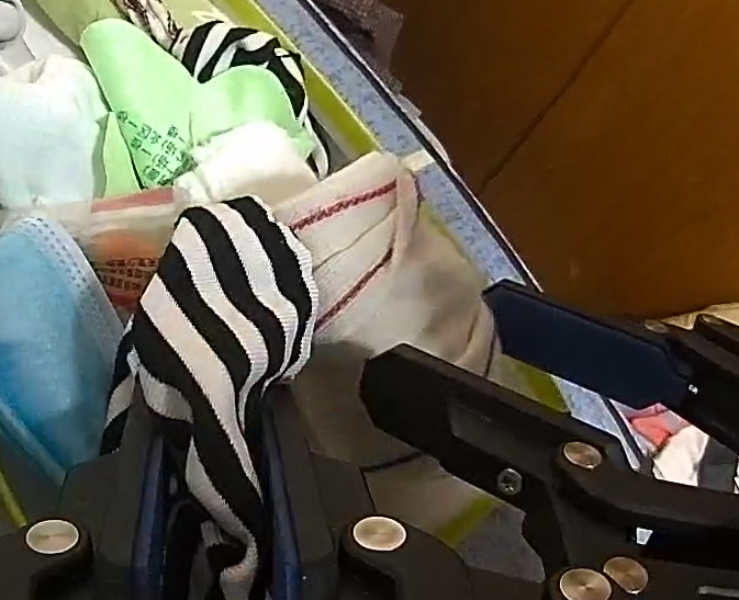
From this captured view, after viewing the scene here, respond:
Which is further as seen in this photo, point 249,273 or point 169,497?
point 249,273

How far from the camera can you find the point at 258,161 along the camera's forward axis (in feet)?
0.610

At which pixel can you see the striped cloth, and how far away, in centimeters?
(223,332), 11.0 centimeters

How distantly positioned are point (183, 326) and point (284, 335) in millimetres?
18

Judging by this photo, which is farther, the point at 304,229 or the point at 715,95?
the point at 715,95

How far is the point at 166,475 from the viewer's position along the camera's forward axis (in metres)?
0.093

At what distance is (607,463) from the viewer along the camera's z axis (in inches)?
4.28

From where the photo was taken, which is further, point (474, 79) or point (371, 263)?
point (474, 79)

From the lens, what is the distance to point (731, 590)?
8.0cm

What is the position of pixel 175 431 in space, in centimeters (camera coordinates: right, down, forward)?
(-3.0, 2.1, 10.1)

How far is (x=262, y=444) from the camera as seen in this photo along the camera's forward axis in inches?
4.06

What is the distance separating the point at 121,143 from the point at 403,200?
78 mm

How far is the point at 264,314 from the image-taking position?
0.379ft

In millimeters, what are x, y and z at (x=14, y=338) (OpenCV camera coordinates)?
(-64, 8, 111)

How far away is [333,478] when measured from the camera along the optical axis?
94 mm

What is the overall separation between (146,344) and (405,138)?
7.73 inches

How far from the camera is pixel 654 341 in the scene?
15.9 cm

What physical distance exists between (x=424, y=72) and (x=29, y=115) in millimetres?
981
